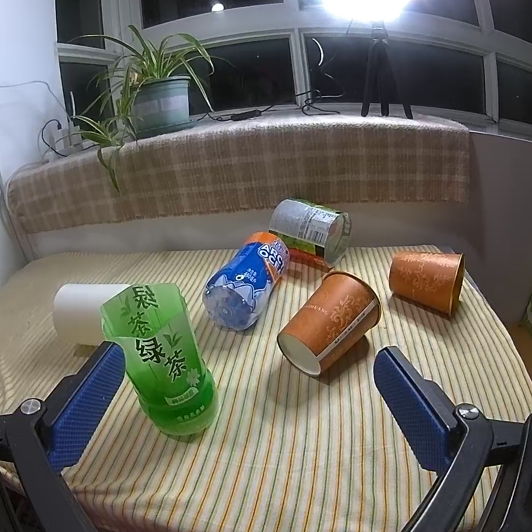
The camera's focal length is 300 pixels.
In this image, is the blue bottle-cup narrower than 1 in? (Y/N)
N
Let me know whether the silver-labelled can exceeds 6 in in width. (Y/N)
N
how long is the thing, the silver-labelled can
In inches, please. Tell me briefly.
The estimated length of the silver-labelled can is 4.8 in.
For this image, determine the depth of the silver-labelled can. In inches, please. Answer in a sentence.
Looking through the camera, the silver-labelled can is about 15.5 in away.
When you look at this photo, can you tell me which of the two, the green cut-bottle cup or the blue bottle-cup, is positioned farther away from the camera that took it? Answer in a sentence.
Of the green cut-bottle cup and the blue bottle-cup, the one with the larger depth is the blue bottle-cup.
